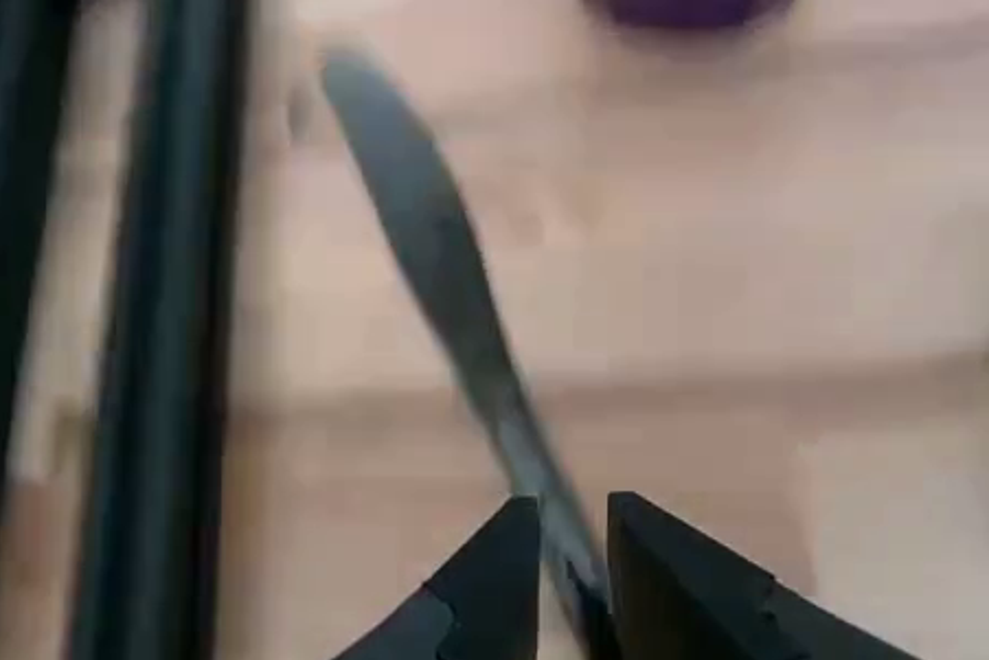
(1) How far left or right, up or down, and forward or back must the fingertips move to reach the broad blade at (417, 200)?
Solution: 1.3 inches to the left / 1.7 inches up / 3.1 inches forward
